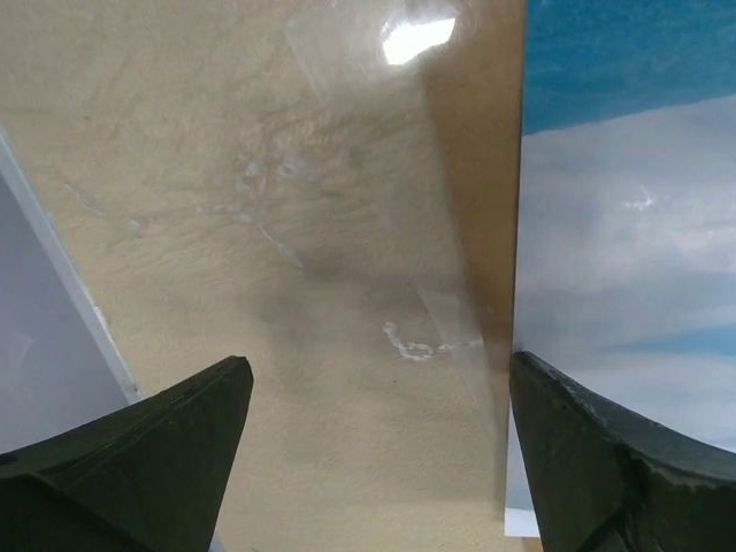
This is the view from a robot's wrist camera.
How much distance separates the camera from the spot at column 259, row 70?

0.128 meters.

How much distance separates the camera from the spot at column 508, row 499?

0.181 meters.

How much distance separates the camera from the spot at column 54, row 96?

0.144 meters.

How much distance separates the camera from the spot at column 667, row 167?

0.115 meters.

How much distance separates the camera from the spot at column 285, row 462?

0.199 meters.

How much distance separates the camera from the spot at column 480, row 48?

0.113 meters.

